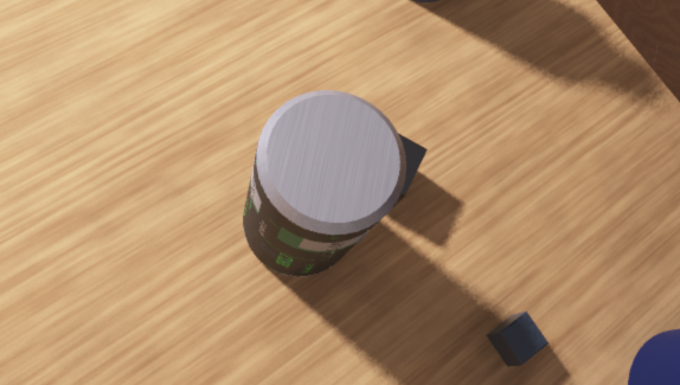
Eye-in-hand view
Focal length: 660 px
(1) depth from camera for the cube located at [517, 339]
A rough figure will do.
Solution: 38 cm
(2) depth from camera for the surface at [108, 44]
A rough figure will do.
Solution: 41 cm
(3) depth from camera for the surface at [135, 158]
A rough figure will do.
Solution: 39 cm
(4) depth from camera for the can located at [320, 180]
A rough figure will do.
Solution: 28 cm
